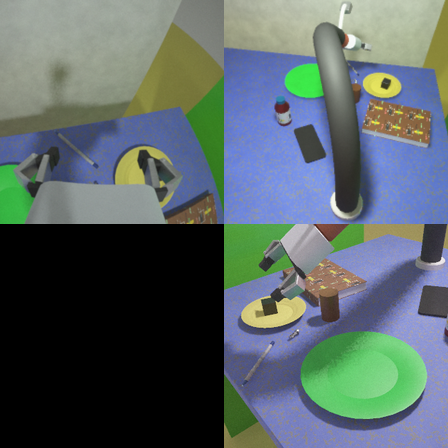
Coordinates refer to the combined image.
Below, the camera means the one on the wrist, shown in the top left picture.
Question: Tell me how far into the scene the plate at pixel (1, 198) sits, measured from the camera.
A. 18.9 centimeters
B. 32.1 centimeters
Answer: A

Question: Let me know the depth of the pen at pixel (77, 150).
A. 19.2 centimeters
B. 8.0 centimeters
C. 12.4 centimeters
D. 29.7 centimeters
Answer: D

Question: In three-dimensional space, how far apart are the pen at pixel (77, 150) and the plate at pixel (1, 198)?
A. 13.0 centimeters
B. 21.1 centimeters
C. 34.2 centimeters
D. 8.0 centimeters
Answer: B

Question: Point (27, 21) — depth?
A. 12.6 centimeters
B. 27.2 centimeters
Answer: B

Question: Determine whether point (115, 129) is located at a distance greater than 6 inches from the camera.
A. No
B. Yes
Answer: B

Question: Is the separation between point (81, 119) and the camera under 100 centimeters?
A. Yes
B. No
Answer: A

